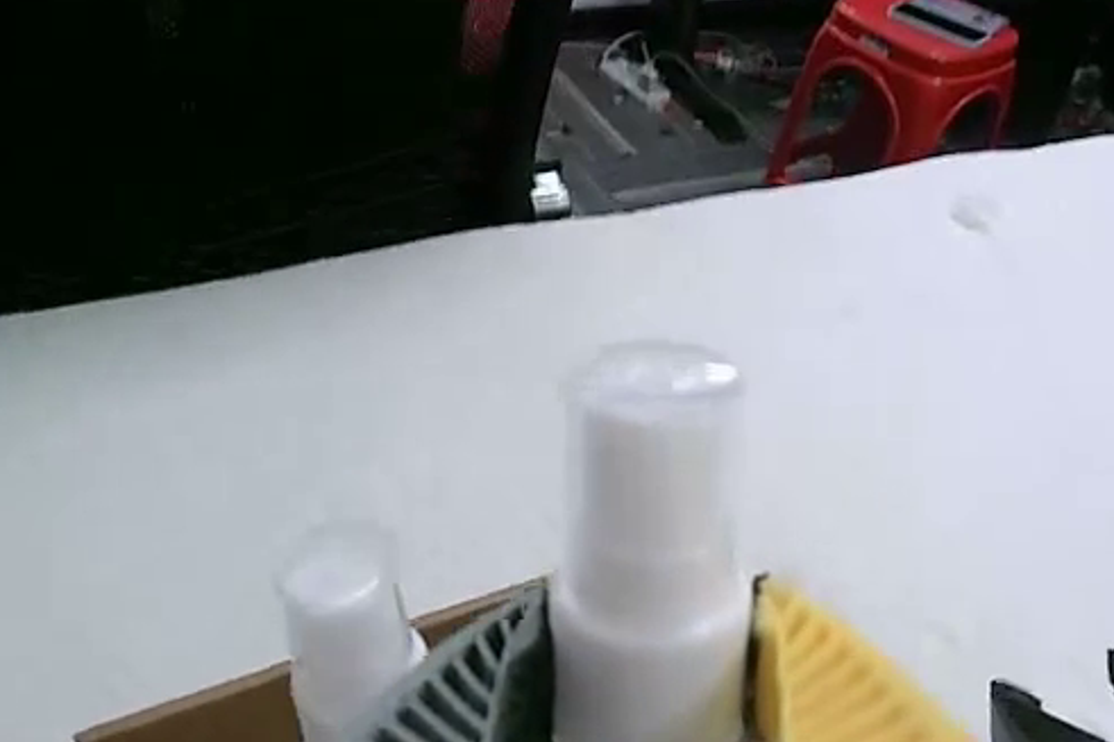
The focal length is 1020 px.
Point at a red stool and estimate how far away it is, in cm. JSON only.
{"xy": [929, 55], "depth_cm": 148.7}
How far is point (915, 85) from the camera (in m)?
1.50
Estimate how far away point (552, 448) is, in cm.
38.7
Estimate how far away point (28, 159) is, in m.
0.49
